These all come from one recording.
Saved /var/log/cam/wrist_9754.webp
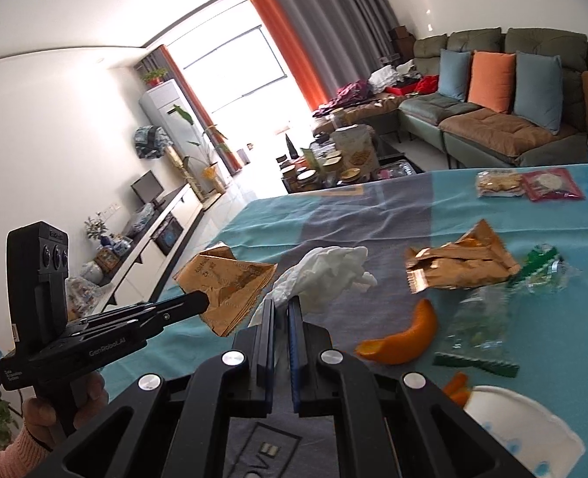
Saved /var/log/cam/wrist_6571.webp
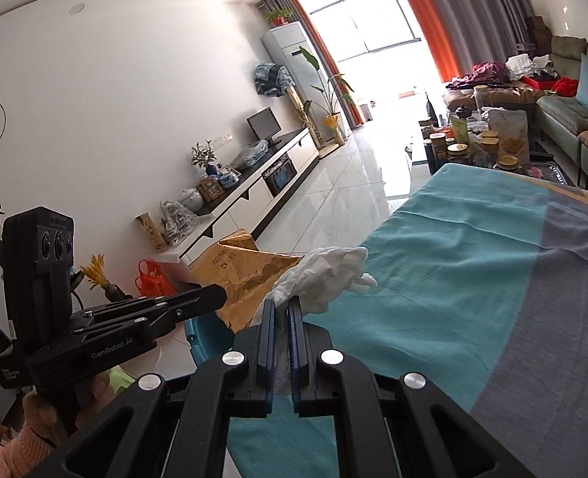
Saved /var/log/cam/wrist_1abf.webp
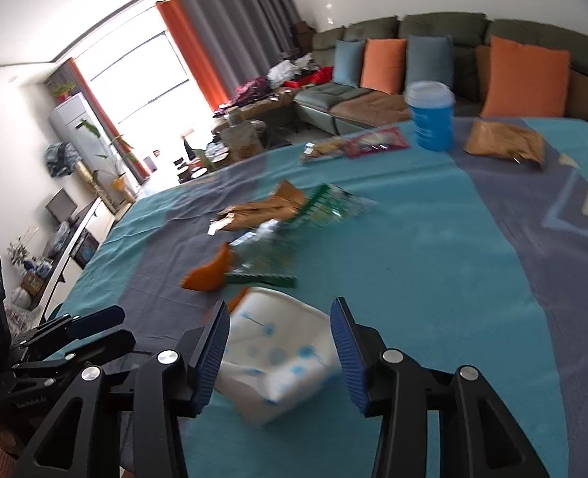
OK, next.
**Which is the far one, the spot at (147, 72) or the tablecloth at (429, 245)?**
the spot at (147, 72)

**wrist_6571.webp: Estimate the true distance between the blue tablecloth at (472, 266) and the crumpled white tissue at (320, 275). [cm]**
16.4 cm

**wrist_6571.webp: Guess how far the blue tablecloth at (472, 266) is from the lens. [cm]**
19.9 cm

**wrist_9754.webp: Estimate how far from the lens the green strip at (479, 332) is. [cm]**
13.3 cm

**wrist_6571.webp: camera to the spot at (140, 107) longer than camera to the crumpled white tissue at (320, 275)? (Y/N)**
Y

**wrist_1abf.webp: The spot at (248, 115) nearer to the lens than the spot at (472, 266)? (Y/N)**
N

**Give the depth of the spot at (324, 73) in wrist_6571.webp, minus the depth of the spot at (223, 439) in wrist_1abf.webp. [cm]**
277.4 cm

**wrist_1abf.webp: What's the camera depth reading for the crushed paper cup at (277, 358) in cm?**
14.3 cm

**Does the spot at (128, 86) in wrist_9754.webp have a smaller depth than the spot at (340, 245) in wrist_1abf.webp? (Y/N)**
N

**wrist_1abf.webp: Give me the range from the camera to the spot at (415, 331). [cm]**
14.7 cm

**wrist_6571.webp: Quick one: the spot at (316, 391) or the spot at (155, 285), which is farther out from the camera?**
the spot at (155, 285)

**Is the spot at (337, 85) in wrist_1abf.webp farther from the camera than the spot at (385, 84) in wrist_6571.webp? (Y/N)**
N

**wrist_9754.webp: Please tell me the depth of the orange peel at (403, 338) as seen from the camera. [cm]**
15.7 cm

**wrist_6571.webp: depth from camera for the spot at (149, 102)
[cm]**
167.8 cm

